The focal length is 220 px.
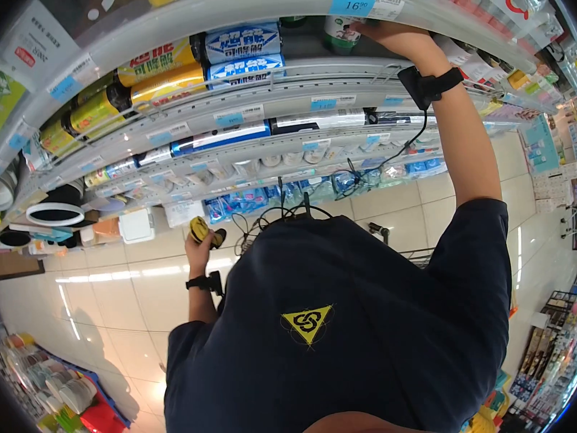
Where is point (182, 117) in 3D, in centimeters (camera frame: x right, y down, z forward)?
(-17.5, -16.0, 30.6)

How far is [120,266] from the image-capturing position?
147.5 cm

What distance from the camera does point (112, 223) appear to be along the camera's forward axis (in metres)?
0.985

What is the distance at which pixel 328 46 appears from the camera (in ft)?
1.028

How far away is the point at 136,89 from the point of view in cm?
24.6

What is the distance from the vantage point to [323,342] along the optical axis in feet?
0.643

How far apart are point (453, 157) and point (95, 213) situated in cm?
136.8

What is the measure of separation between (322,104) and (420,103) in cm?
16.4

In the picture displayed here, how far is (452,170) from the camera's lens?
0.837 ft

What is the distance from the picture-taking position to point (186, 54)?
8.75 inches

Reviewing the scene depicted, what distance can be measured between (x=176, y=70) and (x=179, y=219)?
974mm

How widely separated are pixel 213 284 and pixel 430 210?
5.860 ft

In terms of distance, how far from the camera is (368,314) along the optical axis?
215 millimetres

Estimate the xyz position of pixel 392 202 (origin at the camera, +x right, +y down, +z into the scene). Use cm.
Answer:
(77.1, -10.0, 151.3)

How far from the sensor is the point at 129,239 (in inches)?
40.02

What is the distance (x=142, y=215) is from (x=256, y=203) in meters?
0.650

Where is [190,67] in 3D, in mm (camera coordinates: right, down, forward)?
(-146, -216, 248)
